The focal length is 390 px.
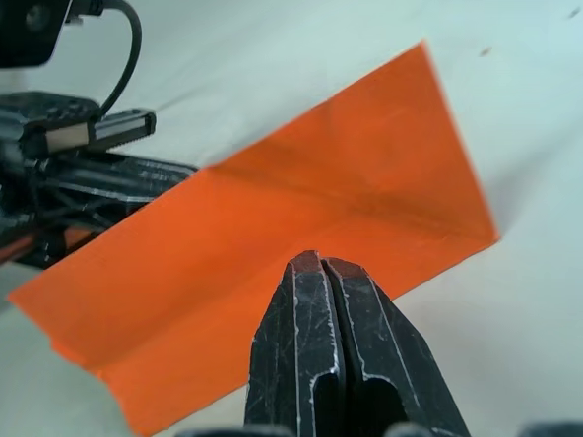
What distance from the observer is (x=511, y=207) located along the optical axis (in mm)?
126

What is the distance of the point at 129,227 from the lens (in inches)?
4.67

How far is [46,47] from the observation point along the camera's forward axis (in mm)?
131

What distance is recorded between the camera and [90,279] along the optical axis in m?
0.120

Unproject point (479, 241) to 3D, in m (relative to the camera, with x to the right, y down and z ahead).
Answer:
(0.060, 0.007, 0.121)

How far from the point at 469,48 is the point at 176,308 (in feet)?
0.560

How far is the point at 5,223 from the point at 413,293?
136 millimetres

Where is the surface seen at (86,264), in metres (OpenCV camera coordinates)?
(-0.064, 0.014, 0.119)

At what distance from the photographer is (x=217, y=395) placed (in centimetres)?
12.9

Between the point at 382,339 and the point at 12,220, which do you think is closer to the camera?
the point at 382,339

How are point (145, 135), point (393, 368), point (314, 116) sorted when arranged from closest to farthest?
1. point (393, 368)
2. point (314, 116)
3. point (145, 135)

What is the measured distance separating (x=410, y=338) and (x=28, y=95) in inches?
5.82

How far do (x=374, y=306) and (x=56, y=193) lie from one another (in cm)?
11.5

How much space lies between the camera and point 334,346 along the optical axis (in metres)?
0.062

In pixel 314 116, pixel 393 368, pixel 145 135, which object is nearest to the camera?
pixel 393 368

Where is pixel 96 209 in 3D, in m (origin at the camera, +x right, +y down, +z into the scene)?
(-0.067, -0.003, 0.131)

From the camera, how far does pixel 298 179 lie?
0.118m

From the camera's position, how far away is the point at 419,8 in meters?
0.211

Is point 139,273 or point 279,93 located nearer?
point 139,273

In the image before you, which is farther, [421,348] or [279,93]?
[279,93]

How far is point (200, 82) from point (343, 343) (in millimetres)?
239

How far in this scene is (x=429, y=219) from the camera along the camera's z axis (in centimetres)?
12.2

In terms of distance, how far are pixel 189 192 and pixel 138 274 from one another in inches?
1.23
